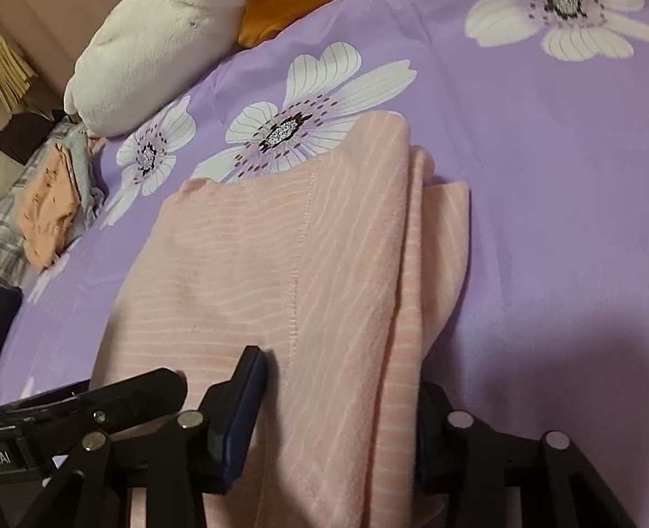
The surface at (x=424, y=296) is at a depth of 4 in.
The purple floral bedsheet at pixel (x=600, y=186) has a depth from the camera of 4 in.
Looking through the camera, the surface at (x=190, y=36) is about 13 in away.
The 3D distance between the purple floral bedsheet at pixel (x=600, y=186) and the surface at (x=312, y=377) comes to 6 in.
The distance from the camera to the surface at (x=458, y=292) is 5 in.
A straight line from the surface at (x=458, y=292) to the surface at (x=202, y=202) would be 6 in long.
The surface at (x=207, y=30) appears at a camera distance of 13 in.
